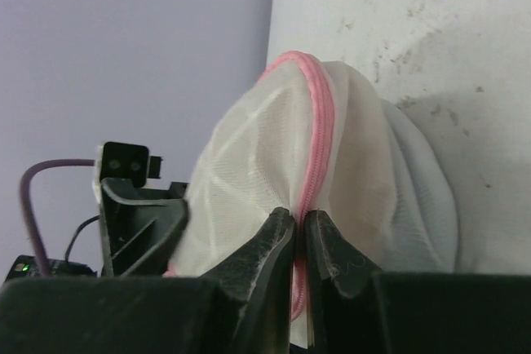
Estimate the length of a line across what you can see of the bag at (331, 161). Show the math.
True size: about 13.6 cm
Edges: (197, 164), (436, 160)
Apparent size = sqrt((436 - 197)^2 + (164 - 160)^2) = 239 px
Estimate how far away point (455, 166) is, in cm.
19.2
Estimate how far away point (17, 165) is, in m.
0.593
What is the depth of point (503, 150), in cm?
16.4
